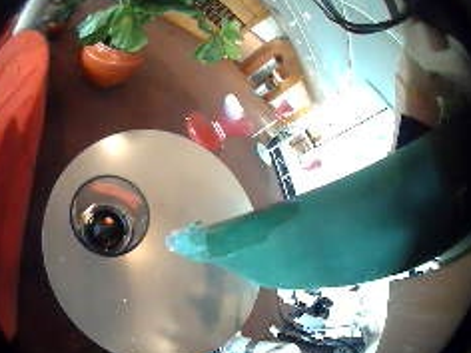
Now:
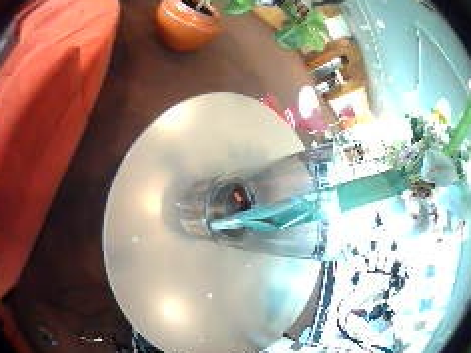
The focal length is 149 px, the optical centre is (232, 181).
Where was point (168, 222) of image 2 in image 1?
[80, 244]
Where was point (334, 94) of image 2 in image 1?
[273, 94]
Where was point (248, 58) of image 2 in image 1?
[178, 79]
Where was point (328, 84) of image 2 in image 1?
[266, 86]
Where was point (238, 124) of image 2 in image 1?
[129, 157]
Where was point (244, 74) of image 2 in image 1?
[175, 96]
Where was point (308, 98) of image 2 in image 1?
[232, 107]
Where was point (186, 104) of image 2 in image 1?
[83, 155]
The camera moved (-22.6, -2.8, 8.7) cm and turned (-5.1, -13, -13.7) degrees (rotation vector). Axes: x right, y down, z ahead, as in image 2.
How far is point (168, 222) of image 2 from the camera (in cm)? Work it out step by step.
Match in image 1: (80, 244)
Lens distortion: too large to triangulate
Depth by eye: about 25.0 cm
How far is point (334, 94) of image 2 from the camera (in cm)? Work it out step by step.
Match in image 1: (273, 94)
Lens distortion: too large to triangulate
Depth by eye: about 451.0 cm
